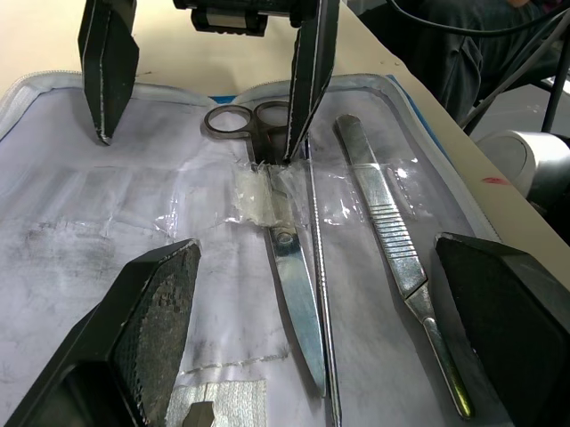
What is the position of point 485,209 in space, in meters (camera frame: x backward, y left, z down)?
(-0.116, -0.067, -0.001)

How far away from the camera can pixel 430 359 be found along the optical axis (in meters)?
0.085

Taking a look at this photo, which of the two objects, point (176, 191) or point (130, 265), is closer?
point (130, 265)

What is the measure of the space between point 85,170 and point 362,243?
0.103 metres

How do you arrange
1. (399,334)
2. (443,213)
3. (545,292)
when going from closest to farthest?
(545,292) < (399,334) < (443,213)

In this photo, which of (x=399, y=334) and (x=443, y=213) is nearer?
(x=399, y=334)

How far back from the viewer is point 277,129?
0.148m

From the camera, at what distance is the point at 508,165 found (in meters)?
0.300

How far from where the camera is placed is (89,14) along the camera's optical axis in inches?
5.33

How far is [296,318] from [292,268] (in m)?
0.015

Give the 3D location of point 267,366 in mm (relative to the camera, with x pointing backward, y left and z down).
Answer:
(-85, 4, 37)

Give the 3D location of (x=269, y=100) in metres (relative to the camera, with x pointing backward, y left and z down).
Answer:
(-0.166, 0.007, -0.053)

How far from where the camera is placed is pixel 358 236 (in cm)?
10.9

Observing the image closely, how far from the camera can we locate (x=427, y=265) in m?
0.102

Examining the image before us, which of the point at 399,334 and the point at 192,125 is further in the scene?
the point at 192,125

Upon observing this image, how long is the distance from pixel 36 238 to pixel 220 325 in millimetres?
63

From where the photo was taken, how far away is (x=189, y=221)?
114mm

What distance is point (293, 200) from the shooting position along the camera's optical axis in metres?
0.119

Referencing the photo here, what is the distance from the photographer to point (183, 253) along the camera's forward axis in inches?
3.51

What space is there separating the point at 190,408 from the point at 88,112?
131 mm

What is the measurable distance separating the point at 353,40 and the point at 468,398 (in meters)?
0.209

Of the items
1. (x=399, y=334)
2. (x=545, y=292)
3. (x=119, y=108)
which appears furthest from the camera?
(x=119, y=108)

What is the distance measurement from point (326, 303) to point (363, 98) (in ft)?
0.361
